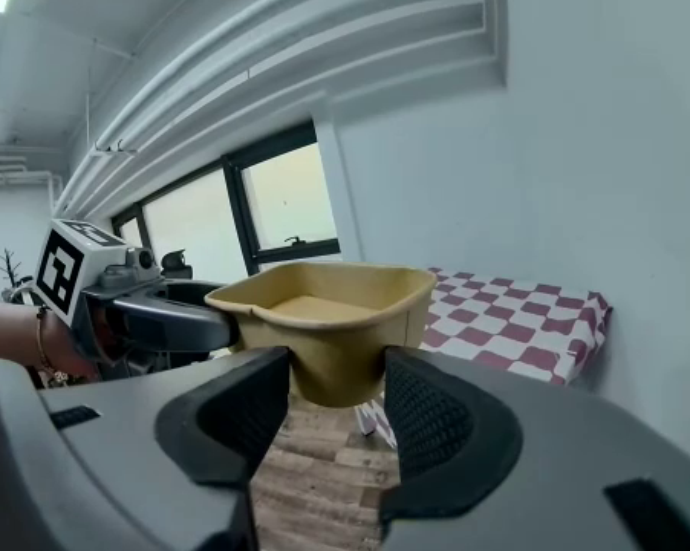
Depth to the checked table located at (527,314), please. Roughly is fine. 0.58 metres
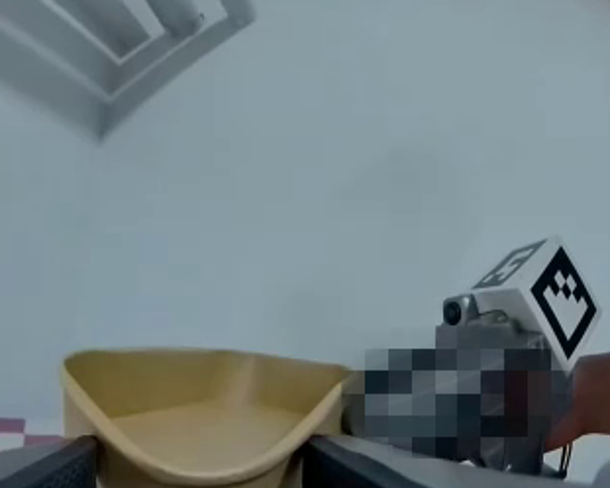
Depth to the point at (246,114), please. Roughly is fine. 0.85 metres
